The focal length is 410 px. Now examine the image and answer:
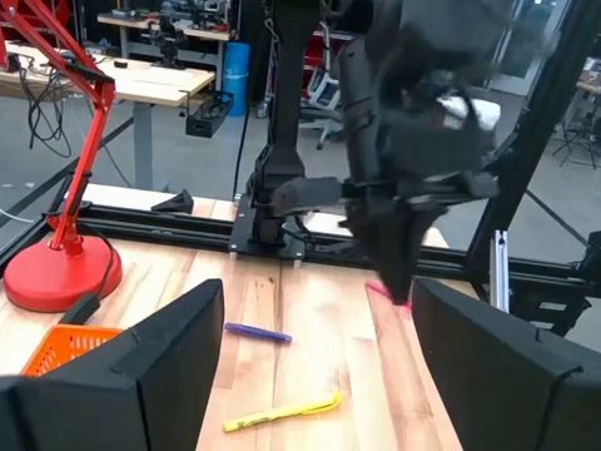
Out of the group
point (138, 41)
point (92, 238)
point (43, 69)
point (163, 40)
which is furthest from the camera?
point (138, 41)

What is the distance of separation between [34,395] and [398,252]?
0.301 metres

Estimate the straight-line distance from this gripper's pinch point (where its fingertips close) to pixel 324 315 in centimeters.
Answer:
48.9

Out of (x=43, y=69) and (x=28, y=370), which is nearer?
(x=28, y=370)

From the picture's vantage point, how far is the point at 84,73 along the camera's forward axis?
0.517m

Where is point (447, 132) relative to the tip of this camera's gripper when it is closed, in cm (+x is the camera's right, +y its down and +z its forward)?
(9.2, -8.2, 16.3)

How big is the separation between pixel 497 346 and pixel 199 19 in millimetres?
4063

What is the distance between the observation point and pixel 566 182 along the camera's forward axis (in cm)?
382.7

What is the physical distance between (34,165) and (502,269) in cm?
297.0

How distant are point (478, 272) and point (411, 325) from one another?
19.3 cm

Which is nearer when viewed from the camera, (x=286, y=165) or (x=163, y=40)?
(x=286, y=165)

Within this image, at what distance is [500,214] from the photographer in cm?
65.6

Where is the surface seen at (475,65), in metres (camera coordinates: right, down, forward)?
(0.110, -0.100, 0.259)

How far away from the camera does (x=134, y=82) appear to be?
186.6 cm

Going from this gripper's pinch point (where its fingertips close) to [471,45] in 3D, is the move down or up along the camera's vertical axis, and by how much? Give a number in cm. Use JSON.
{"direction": "up", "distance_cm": 13.0}

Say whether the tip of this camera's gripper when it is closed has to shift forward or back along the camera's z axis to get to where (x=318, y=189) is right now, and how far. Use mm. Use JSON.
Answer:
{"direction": "forward", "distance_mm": 174}

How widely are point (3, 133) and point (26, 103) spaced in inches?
32.56

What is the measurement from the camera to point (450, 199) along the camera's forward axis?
32.4 cm

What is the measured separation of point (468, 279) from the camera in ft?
2.354

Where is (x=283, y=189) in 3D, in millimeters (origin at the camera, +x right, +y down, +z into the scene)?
(-13, -26, 300)

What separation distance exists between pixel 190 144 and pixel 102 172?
87.7cm

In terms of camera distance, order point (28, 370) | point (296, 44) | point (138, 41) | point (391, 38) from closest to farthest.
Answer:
point (391, 38) → point (28, 370) → point (296, 44) → point (138, 41)

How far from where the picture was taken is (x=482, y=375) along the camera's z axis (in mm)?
77

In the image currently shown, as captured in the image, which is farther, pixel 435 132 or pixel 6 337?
pixel 6 337

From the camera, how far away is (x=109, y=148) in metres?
2.946

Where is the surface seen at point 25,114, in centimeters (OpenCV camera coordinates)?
(-242.3, -97.7, 346.0)

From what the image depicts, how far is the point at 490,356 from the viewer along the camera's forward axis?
2.94 inches
